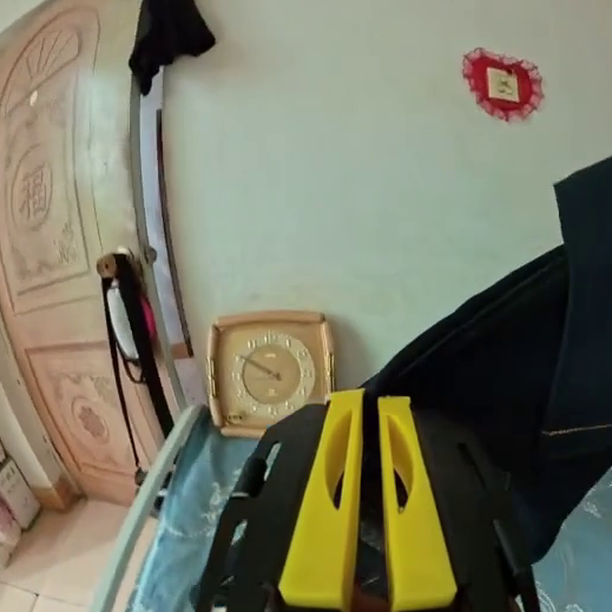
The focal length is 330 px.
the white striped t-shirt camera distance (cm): white striped t-shirt not visible
pixel of the square clock: column 270, row 373
